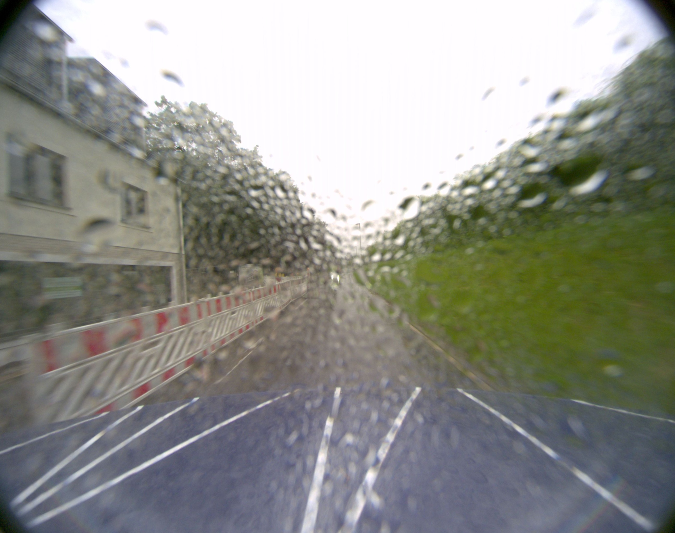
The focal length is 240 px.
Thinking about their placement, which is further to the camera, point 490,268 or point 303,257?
point 303,257

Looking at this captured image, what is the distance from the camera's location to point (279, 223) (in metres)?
20.9

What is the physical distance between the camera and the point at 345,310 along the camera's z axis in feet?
30.1

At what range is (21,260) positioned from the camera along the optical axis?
5.00 meters

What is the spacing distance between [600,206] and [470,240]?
4.86 m

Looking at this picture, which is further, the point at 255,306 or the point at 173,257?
the point at 173,257

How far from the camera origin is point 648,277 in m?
2.99

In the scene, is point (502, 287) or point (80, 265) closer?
point (502, 287)

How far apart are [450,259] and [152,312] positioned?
11.2 meters

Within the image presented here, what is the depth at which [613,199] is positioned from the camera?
17.8 ft

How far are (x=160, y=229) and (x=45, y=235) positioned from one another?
3.65 m

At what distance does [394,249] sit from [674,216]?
70.8ft

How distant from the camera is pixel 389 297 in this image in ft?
34.8

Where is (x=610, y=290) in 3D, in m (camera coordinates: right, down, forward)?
(3.64, 0.29, 3.17)

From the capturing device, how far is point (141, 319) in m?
7.88

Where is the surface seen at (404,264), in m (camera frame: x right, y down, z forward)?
(4.26, -0.33, 15.46)

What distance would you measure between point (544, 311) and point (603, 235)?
2.01m

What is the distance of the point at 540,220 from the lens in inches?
279

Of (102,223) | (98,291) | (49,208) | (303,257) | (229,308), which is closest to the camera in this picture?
(229,308)

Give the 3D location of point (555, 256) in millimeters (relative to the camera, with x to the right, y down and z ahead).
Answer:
(4211, -240, 4614)

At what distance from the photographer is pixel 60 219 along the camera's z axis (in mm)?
5758

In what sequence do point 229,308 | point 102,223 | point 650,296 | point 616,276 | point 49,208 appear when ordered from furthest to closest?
point 102,223
point 49,208
point 229,308
point 616,276
point 650,296

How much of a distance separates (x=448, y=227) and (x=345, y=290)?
8.01 metres
